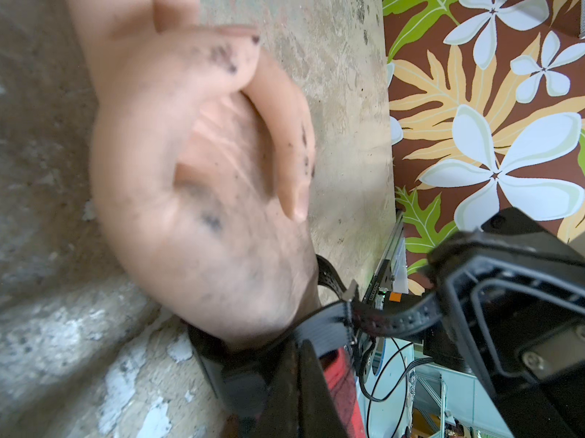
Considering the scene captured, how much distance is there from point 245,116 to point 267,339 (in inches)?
2.81

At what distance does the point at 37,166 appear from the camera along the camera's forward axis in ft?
0.252

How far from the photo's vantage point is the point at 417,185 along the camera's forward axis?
1.905 feet

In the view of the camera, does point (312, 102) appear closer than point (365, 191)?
Yes

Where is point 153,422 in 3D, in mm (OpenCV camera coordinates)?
(-59, 81, 107)

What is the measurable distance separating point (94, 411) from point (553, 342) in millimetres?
180

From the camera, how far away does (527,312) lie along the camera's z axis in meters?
0.106

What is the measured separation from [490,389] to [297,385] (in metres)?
0.100

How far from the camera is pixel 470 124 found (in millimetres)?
489

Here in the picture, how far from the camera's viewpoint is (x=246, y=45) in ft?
0.193

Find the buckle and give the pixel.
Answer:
(351, 299)

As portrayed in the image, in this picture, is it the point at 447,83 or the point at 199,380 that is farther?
the point at 447,83

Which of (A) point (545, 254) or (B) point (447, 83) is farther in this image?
(B) point (447, 83)

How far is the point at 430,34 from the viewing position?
1.562 ft

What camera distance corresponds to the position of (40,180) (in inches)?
3.05

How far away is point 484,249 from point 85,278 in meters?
0.135

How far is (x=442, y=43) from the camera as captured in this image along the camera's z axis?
1.545 ft

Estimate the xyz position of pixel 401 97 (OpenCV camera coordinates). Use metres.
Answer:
(0.244, -0.255, 0.538)
